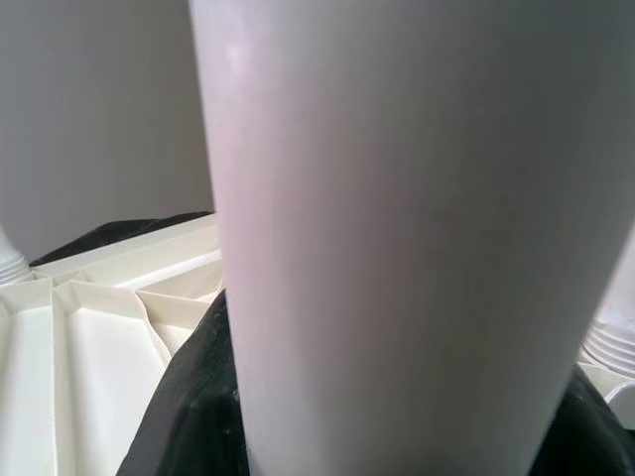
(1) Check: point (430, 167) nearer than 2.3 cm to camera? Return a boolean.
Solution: false
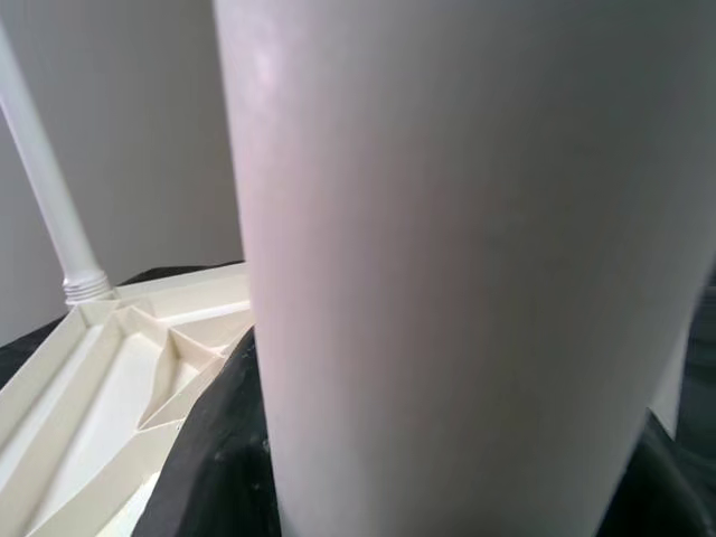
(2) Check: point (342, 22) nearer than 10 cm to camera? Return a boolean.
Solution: true
